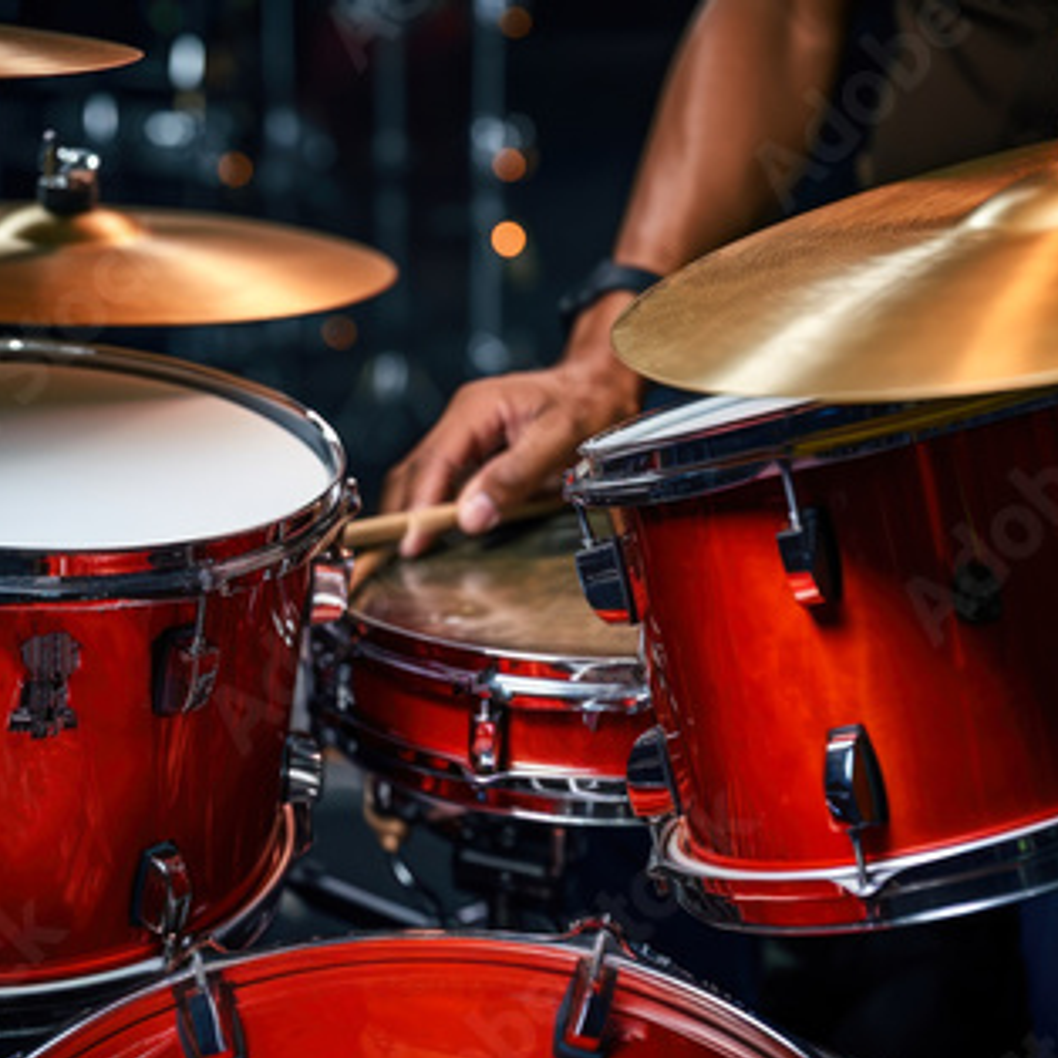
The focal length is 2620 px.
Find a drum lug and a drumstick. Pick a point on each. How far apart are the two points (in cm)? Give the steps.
Drum lug: at (854, 790), depth: about 109.4 cm
Drumstick: at (429, 523), depth: about 152.2 cm
Difference across the image: about 21.6 cm
Depth difference = 152.2 - 109.4 = 42.8 cm
Distance = sqrt(difference across the image^2 + depth difference^2) = sqrt(21.6^2 + 42.8^2) = 47.9 cm
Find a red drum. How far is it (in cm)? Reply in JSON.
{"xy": [911, 645], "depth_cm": 108.7}
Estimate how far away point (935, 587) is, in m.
1.076
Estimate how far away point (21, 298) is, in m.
1.485
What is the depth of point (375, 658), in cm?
144.5
